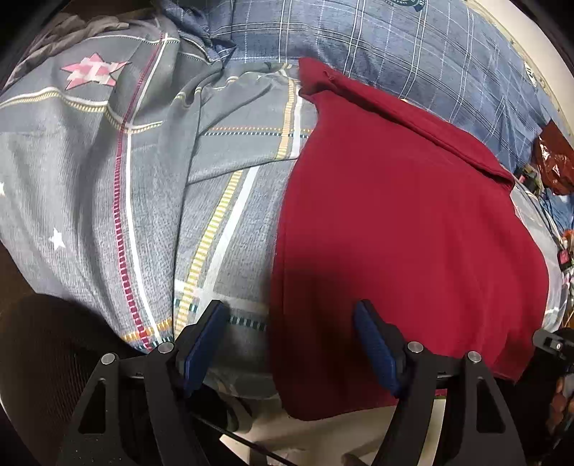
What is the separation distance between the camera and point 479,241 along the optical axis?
166 millimetres

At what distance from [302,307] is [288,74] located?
15.15 inches

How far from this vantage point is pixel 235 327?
12.1 centimetres

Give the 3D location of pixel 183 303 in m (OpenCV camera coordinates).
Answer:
(-0.065, 0.037, 0.123)

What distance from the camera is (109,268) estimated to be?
0.377 feet

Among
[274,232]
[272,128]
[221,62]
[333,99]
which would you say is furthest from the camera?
[221,62]

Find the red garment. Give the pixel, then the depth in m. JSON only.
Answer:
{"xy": [395, 222], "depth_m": 0.162}

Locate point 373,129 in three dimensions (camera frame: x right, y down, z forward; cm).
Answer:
(9.6, -12.9, 21.5)

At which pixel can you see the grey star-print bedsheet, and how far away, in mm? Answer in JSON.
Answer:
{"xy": [151, 186], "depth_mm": 141}

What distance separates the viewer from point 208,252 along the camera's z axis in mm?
136

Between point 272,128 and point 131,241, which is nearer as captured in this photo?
point 131,241

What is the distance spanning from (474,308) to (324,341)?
14.2 centimetres

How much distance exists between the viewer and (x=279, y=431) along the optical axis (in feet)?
1.213

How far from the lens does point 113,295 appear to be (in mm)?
113

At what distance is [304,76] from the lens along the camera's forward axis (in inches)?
10.06

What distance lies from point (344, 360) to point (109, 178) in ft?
0.724

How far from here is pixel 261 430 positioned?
36.5cm

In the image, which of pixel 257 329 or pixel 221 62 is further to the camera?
pixel 221 62

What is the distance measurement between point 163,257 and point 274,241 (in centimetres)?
7.4
